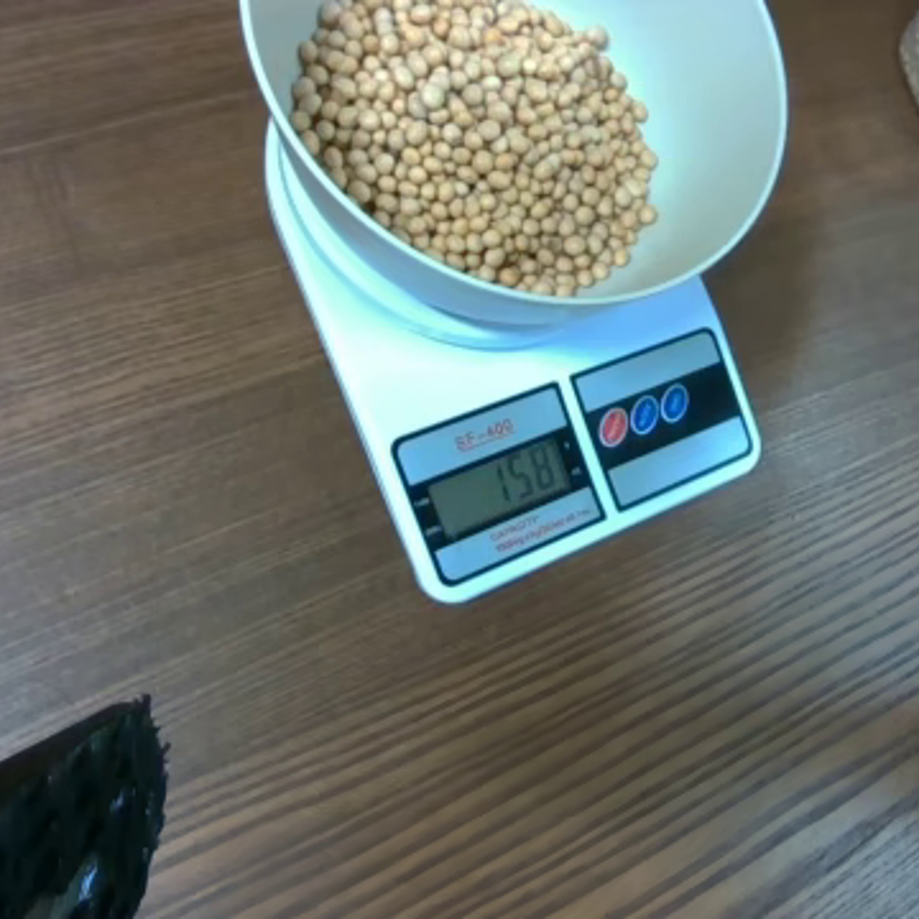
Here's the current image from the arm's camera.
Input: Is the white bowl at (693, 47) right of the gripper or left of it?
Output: Hmm, right.
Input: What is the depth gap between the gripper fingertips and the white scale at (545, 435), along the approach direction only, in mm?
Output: About 211 millimetres along the axis.
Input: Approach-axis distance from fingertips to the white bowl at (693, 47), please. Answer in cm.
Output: 26.1 centimetres more.
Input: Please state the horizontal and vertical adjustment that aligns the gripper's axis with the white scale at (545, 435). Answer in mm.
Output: Go 7 millimetres to the left and 55 millimetres down.
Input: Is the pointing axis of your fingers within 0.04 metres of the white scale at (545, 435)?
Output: No
